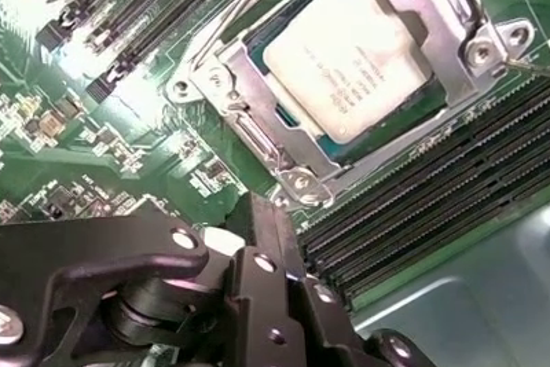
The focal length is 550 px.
(1) Would you mind estimating how wide the cpu is?
Solution: To grasp the cpu, the gripper must open about 3.9 cm.
